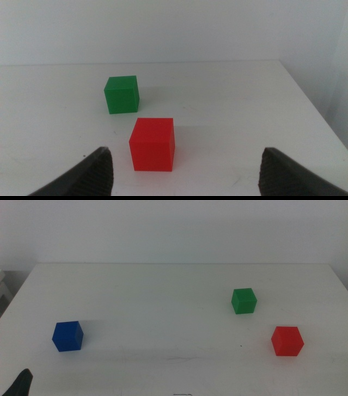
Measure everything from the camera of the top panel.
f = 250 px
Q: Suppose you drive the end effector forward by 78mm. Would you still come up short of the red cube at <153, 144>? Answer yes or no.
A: Yes.
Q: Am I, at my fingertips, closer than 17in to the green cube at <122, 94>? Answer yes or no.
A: Yes.
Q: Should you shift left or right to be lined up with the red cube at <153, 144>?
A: Left.
